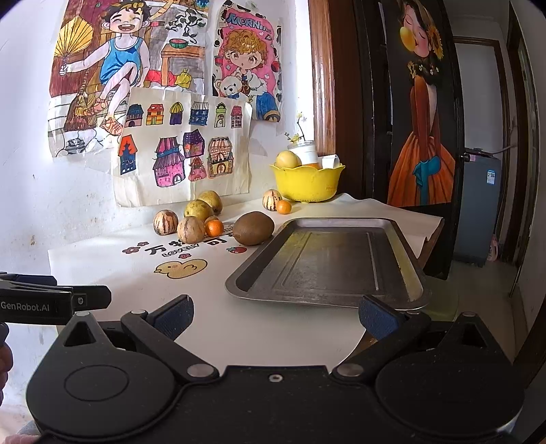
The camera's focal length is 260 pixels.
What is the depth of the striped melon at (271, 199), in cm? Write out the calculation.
Physical size: about 5.0 cm
Edges: (267, 209), (276, 190)
Size in the image = sqrt((276 - 267)^2 + (209 - 190)^2) = 21 px
Depth = focal length * physical size / size in the image = 260 * 5.0 / 21 = 61.9 cm
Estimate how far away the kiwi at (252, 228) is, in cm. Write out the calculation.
Physical size: about 6.1 cm
Edges: (236, 240), (269, 217)
Size in the image = sqrt((269 - 236)^2 + (240 - 217)^2) = 40 px
Depth = focal length * physical size / size in the image = 260 * 6.1 / 40 = 39.6 cm
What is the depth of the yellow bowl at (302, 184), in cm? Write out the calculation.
Physical size: about 16.4 cm
Edges: (276, 183), (338, 183)
Size in the image = 338 - 276 = 62 px
Depth = focal length * physical size / size in the image = 260 * 16.4 / 62 = 68.8 cm
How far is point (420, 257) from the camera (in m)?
0.344
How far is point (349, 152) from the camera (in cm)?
81.0
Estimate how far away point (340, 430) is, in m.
0.037
